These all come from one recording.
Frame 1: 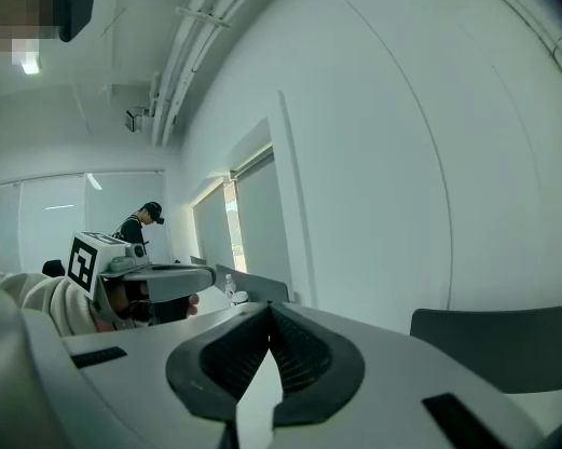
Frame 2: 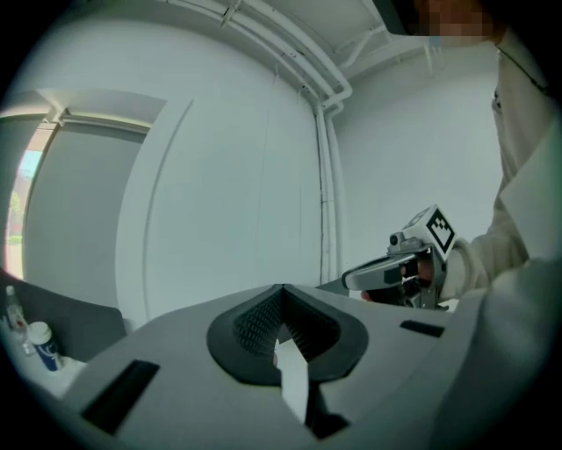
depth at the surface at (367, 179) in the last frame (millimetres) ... 1027
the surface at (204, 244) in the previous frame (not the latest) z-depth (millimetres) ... 1988
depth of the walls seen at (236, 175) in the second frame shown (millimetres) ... 586
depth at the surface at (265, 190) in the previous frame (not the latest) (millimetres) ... 1084
